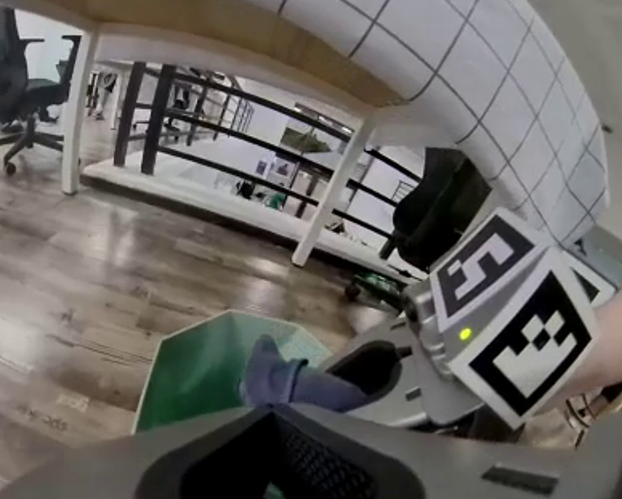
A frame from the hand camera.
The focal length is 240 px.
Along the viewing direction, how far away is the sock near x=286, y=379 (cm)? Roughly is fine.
14 cm

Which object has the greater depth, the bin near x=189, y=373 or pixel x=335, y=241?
pixel x=335, y=241

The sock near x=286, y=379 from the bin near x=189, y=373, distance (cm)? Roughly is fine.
16 cm

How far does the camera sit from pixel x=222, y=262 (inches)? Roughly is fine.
33 in

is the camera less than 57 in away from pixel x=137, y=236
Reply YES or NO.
YES

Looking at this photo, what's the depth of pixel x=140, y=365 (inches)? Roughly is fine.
14 in

